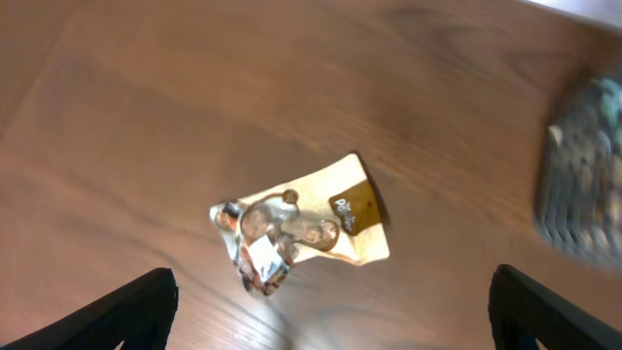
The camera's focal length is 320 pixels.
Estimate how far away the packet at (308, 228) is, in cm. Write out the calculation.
Real size ≈ 21.7 cm
Edge pixels: (231, 258), (377, 202)
Apparent size = √((377 - 231)² + (258 - 202)²) = 156 px
Distance = focal length · real size / apparent size = 320 · 21.7 / 156 = 44.5 cm
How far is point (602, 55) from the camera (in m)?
0.479
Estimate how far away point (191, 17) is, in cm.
53.1
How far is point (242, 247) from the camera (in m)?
0.430
